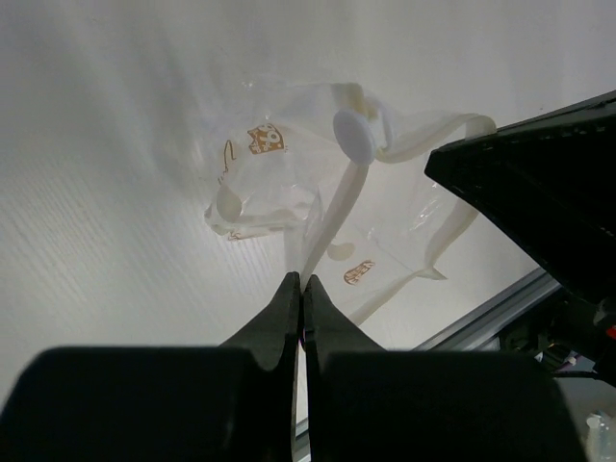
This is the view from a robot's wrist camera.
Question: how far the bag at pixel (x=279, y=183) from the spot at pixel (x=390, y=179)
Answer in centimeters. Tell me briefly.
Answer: Close to 10.0cm.

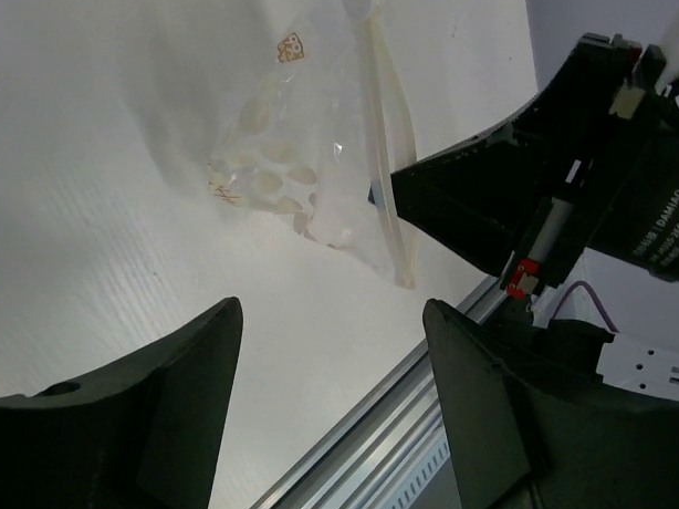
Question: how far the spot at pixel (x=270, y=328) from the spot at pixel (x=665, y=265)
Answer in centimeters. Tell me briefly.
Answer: Close to 26.8cm.

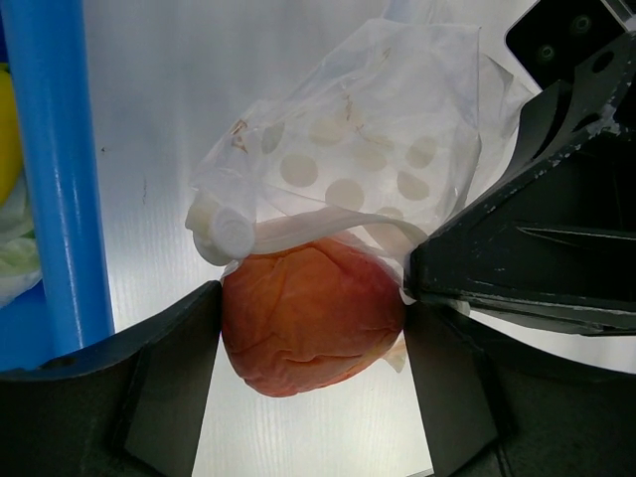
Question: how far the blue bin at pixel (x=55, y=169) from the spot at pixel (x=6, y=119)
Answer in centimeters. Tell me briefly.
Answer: Close to 3.1cm.

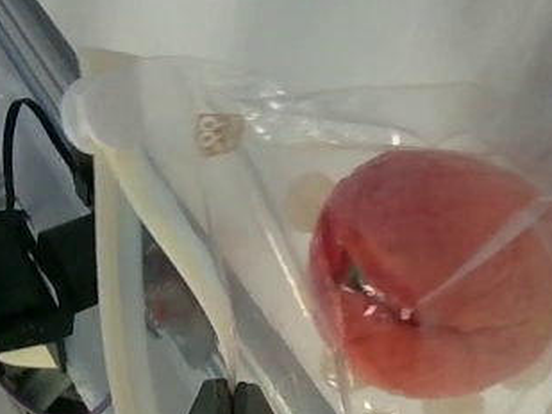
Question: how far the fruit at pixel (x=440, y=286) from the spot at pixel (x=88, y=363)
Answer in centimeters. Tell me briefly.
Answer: Close to 74.9cm.

